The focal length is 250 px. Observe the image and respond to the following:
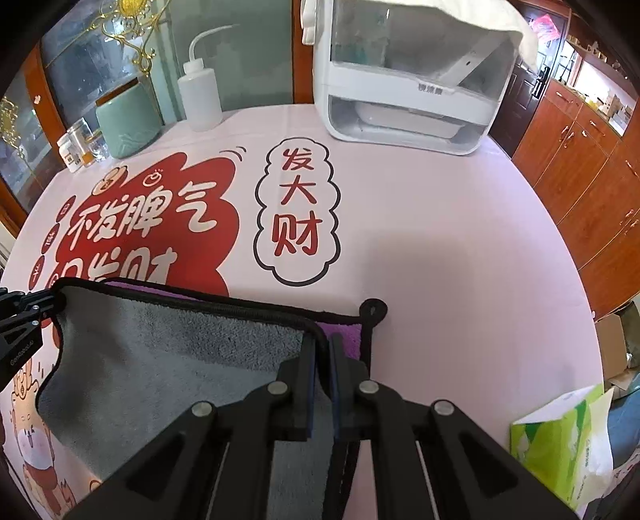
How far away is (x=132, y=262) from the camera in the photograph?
20.0 cm

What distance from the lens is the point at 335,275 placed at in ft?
0.655

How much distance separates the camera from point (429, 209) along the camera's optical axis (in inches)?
9.53

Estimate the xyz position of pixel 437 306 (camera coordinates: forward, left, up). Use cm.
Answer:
(18.8, -9.8, -2.6)

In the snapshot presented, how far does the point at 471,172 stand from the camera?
288mm

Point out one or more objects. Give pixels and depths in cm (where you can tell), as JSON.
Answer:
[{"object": "green tissue pack", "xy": [560, 444]}, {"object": "squeeze bottle", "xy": [200, 96], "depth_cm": 27.3}, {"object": "thin purple strip", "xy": [348, 336]}, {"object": "white appliance", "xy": [404, 80], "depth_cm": 19.6}, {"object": "green ceramic jar", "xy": [128, 120]}]

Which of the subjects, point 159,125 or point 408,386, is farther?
point 159,125

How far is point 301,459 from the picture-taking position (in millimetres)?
111

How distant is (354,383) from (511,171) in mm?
459

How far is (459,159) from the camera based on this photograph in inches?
11.88

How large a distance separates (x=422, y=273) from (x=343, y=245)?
7.4cm

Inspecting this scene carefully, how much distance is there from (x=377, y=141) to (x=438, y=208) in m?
0.133

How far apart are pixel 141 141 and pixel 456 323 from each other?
0.522 metres

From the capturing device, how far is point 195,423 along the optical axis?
0.054m

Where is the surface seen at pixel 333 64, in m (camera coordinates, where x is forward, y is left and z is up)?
(0.191, -0.014, 0.226)

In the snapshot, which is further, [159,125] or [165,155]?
[159,125]

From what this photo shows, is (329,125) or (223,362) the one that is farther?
(329,125)

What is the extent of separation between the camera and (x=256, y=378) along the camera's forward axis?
0.437 ft
